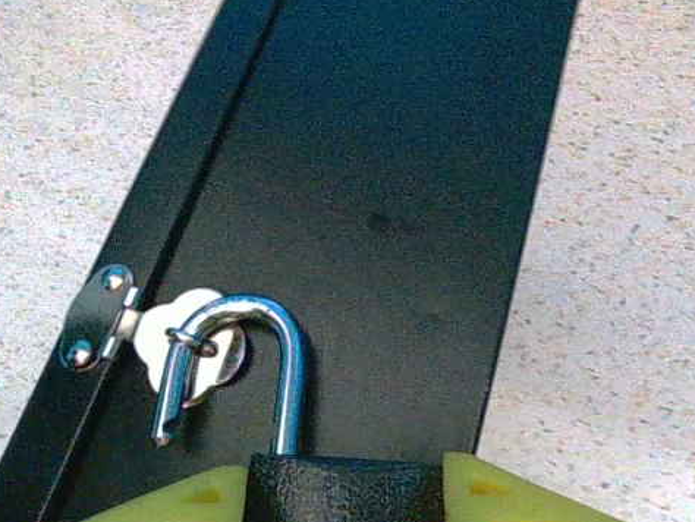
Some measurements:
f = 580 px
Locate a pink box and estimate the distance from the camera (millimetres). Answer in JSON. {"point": null, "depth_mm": null}
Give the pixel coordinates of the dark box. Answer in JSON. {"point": [406, 142]}
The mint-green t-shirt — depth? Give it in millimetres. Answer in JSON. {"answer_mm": null}
